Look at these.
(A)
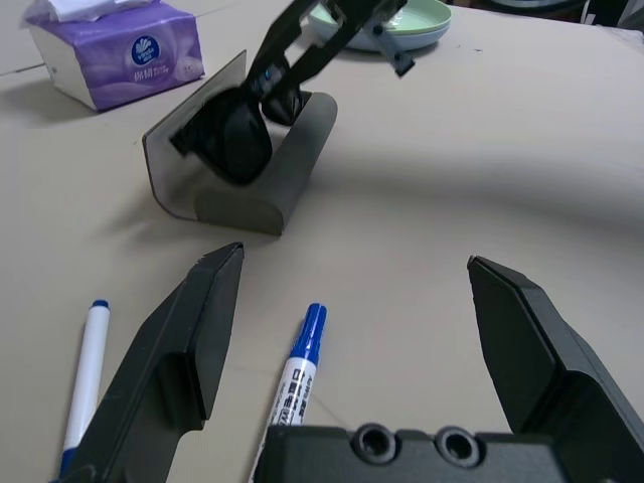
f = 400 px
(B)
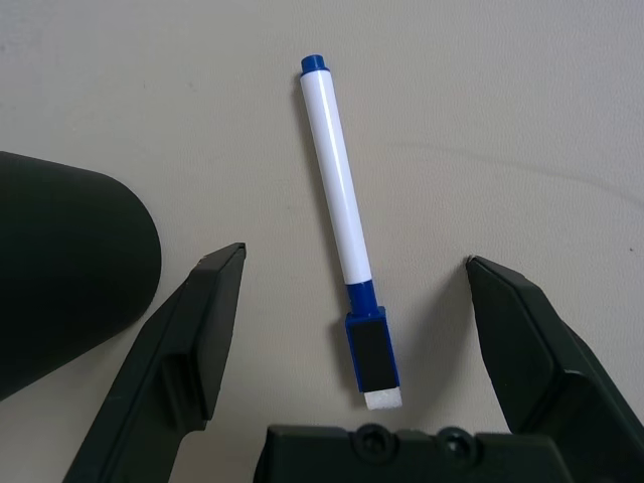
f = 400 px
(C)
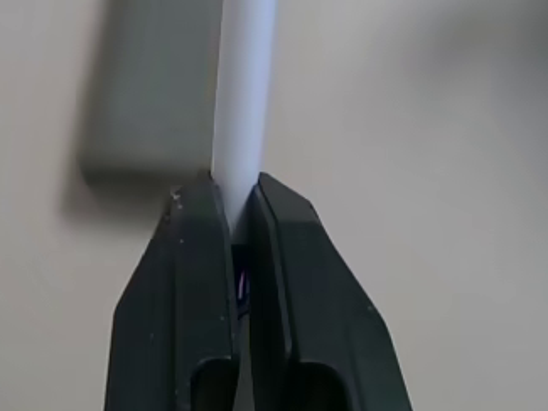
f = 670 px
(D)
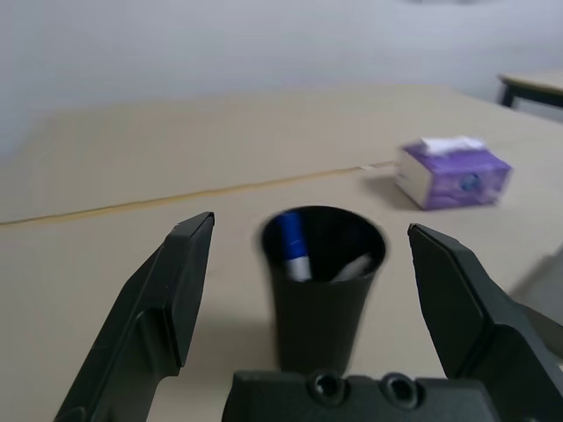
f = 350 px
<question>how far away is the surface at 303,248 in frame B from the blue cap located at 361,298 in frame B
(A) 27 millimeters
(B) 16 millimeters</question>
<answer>A</answer>
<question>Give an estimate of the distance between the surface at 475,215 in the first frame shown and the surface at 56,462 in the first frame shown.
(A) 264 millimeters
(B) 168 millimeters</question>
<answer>A</answer>
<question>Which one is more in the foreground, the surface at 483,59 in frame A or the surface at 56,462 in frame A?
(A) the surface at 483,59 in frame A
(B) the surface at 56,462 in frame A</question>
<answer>B</answer>
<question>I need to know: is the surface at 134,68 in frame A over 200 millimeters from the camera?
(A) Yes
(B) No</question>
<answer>A</answer>
